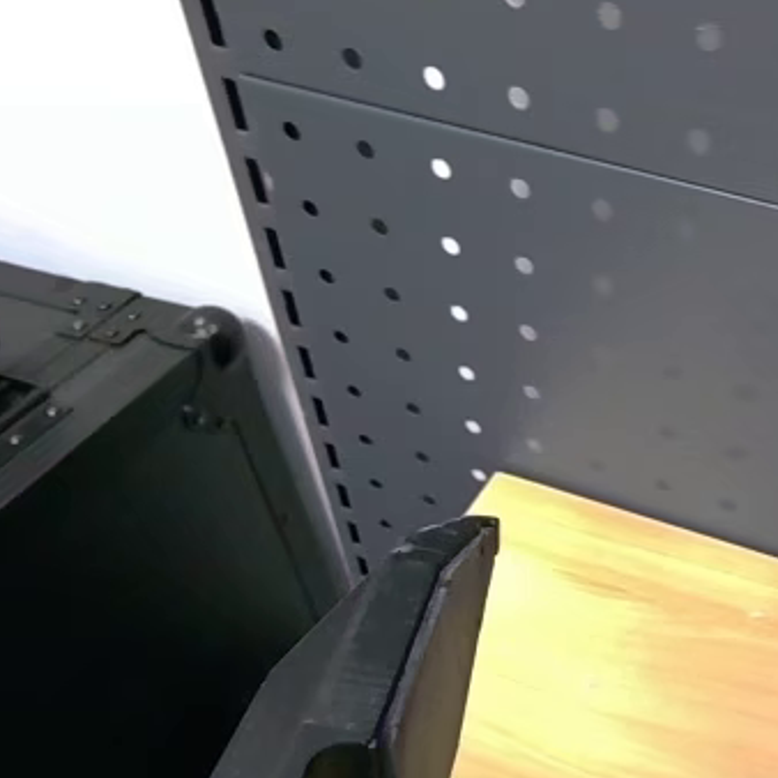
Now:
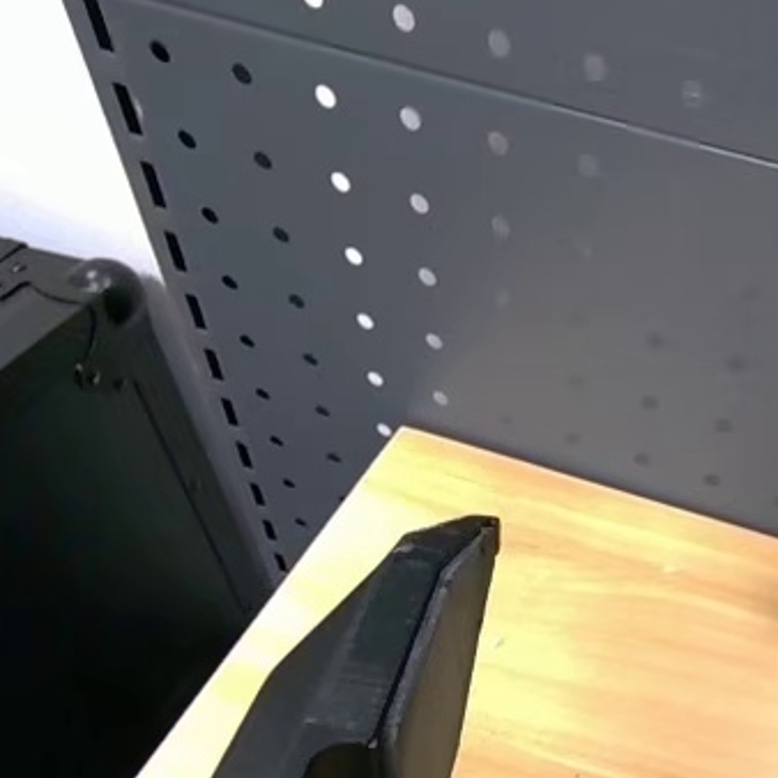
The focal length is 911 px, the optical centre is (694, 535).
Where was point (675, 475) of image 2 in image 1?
[760, 521]
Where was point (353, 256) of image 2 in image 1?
[458, 314]
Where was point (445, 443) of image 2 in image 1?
[539, 488]
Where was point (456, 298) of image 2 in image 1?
[553, 351]
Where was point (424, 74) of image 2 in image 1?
[531, 147]
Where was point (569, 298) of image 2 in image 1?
[663, 353]
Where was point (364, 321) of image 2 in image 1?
[466, 372]
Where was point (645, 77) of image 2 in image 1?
[745, 149]
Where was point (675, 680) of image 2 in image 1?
[762, 724]
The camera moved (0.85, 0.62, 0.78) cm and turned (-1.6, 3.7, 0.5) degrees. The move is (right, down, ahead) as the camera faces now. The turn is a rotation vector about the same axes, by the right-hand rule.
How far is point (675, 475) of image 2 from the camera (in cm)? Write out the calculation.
Same point in image 1: (760, 521)
Lens distortion: small
Corrected for the turn = (760, 521) rotated by (1.6, -3.7, -0.5) degrees = (701, 495)
Shift in x = 701 - 675 = 26 px
Pixels from centre = 701 - 694 = 7 px
Depth = (focal length × move right - pixels from centre × move ahead) / shift = (911 × 0.85 - 7 × 0.78) / 26 = (774.35 - 5.46) / 26 = 768.89 / 26 = 29.6 cm
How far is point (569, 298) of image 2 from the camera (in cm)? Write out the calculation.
Same point in image 1: (663, 353)
Lens distortion: small
Corrected for the turn = (663, 353) rotated by (1.6, -3.7, -0.5) degrees = (602, 326)
Shift in x = 602 - 569 = 33 px
Pixels from centre = 602 - 694 = -92 px
Depth = (focal length × move right - pixels from centre × move ahead) / shift = (911 × 0.85 - (-92) × 0.78) / 33 = (774.35 - (-71.76)) / 33 = 846.11 / 33 = 25.6 cm
